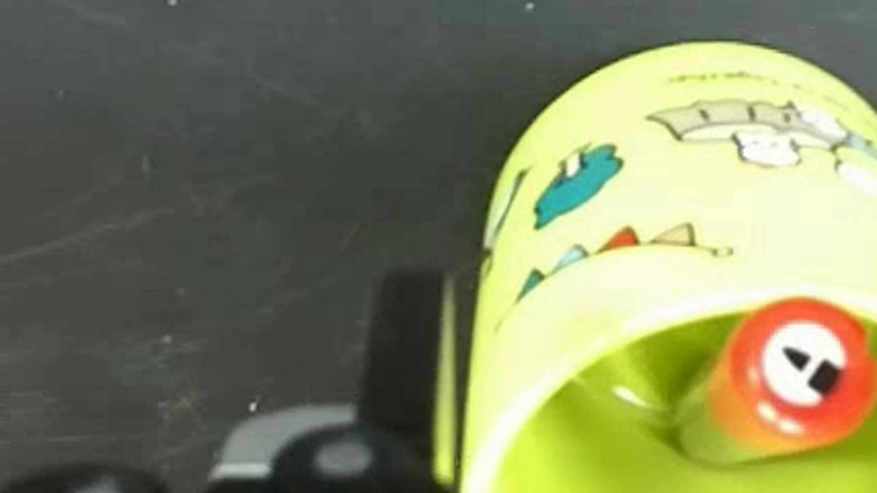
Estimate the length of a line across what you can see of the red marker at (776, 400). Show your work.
Physical span ≈ 1.7 cm
Edge pixels: (761, 309), (786, 452)
Span in pixels = √((786 - 761)² + (452 - 309)²) = 145 px
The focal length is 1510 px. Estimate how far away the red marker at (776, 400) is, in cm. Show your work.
Depth = focal length · physical span / span in pixels = 1510 · 1.7 / 145 = 17.7 cm
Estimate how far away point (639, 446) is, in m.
0.30
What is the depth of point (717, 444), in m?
0.28
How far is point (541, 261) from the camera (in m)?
0.23
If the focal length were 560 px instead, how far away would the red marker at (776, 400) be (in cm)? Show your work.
Depth = focal length · physical span / span in pixels = 560 · 1.7 / 145 = 6.6 cm
